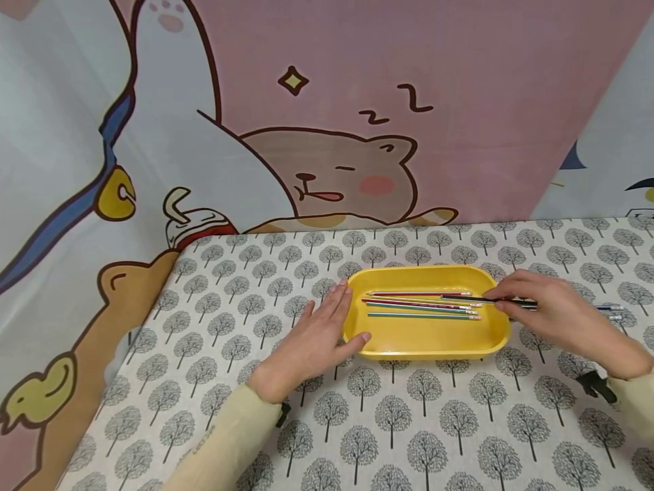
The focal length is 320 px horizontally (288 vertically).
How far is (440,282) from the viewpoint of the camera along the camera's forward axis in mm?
555

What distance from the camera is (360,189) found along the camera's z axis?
60.2cm

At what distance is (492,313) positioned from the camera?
50.5cm

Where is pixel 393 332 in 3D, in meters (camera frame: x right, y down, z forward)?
(0.108, 0.158, 0.514)

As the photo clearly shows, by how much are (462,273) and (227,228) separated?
52.1 centimetres

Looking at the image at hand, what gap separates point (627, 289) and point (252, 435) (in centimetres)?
62.2

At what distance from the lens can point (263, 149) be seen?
0.55 meters

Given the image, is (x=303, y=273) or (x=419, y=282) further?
(x=303, y=273)

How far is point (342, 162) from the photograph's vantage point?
0.56 m

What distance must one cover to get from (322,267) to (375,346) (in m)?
0.22

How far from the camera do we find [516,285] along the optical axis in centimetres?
35.6

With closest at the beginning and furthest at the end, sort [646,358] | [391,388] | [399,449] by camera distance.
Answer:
[646,358], [399,449], [391,388]

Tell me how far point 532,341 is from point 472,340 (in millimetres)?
93

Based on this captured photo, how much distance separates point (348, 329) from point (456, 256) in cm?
26.4

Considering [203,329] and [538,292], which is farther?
[203,329]

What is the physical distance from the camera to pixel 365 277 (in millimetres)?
571

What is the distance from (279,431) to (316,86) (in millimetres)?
533

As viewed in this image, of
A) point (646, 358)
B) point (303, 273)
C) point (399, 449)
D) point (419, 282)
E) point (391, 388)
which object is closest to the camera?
point (646, 358)

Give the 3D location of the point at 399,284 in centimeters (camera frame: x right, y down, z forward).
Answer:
(13.2, 7.8, 56.7)

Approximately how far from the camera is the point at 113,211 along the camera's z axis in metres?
0.52

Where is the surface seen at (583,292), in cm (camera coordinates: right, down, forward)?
(43.7, 8.8, 50.5)

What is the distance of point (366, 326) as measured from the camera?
53.4 centimetres

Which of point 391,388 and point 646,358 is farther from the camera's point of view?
point 391,388
